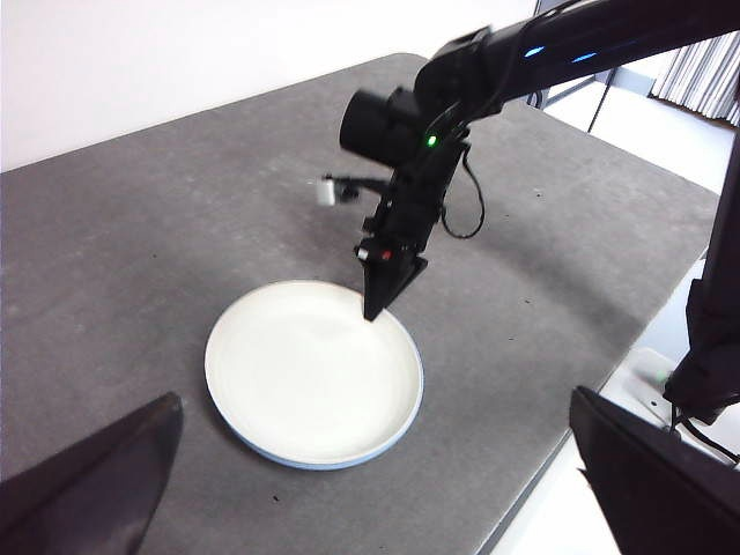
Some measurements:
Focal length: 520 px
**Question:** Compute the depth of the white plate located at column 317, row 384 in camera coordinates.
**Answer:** 542 mm

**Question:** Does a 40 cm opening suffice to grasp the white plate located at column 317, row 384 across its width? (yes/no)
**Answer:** yes

